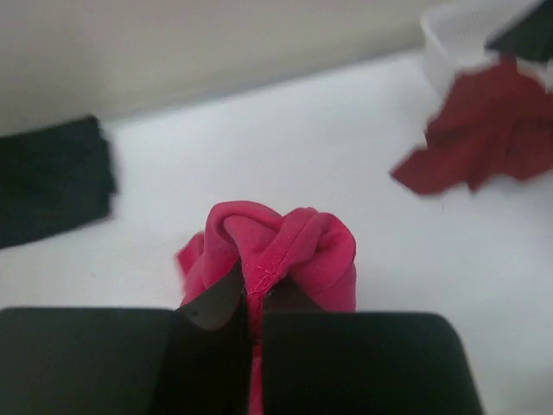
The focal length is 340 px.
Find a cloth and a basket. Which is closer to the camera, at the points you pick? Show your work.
Cloth: at (492, 127), depth ≈ 51.6 cm
Basket: at (458, 29), depth ≈ 68.0 cm
Depths: 51.6 < 68.0
Closer to the camera: cloth
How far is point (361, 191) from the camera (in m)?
0.595
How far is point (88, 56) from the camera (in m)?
0.550
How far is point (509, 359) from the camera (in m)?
0.483
